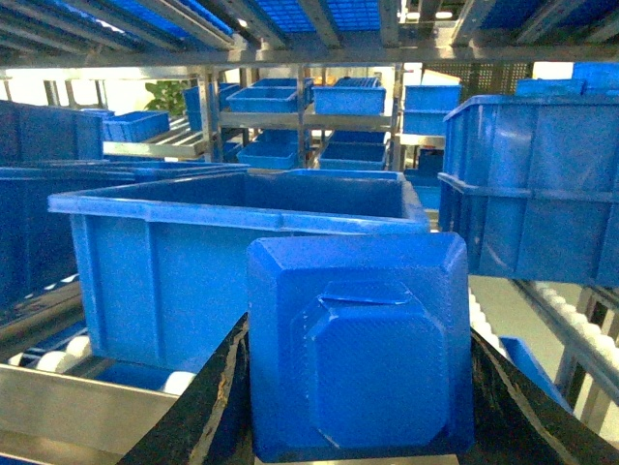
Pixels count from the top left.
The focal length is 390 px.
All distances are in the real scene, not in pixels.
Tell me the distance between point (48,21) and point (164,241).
around 0.883 metres
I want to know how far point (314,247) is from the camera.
around 0.078 metres
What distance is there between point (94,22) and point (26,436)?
around 0.985 metres
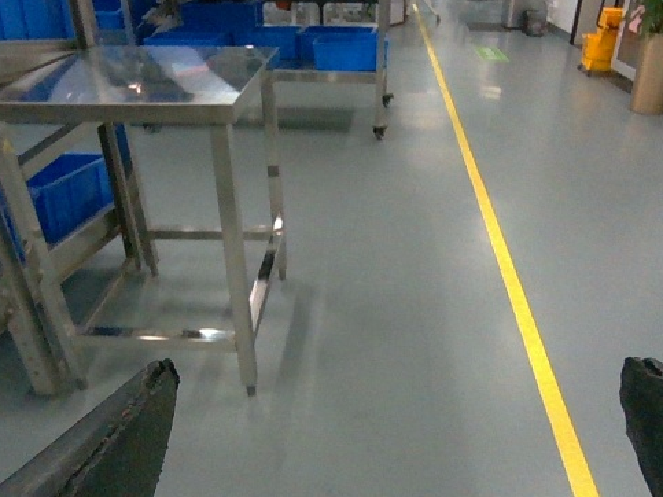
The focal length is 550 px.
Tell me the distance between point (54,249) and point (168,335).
around 0.464 metres
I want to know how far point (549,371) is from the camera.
around 1.564 metres
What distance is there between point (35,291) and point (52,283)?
around 0.067 metres
